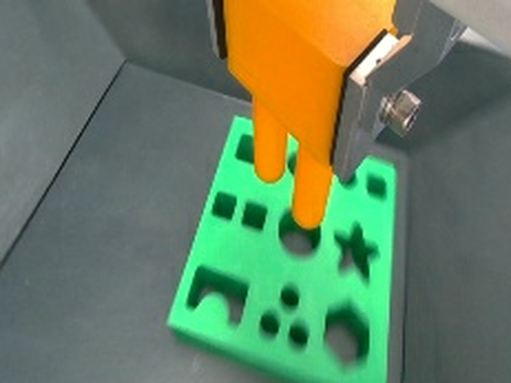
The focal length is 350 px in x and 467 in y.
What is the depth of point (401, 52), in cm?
10.0
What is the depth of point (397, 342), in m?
0.415
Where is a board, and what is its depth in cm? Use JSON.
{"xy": [237, 277], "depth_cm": 39.0}
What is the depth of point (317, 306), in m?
0.379
